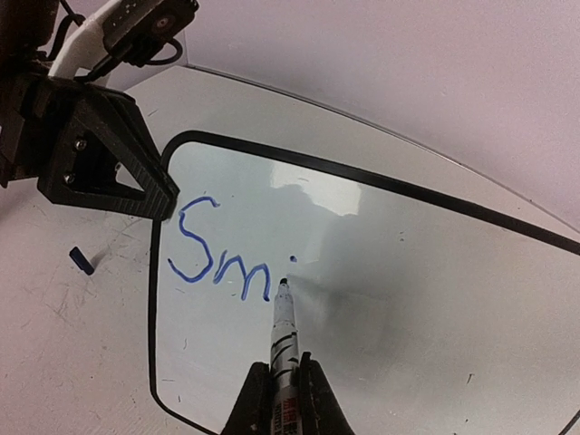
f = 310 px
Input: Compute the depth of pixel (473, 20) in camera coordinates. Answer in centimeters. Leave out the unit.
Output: 33.6
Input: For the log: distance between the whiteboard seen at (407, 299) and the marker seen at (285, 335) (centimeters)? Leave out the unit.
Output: 6.5
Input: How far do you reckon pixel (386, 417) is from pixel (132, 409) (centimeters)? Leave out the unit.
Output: 21.1
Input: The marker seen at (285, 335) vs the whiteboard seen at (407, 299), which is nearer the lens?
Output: marker
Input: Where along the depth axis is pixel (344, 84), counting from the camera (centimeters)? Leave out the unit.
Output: 54.5
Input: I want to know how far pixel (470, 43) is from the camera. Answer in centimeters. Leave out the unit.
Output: 36.1
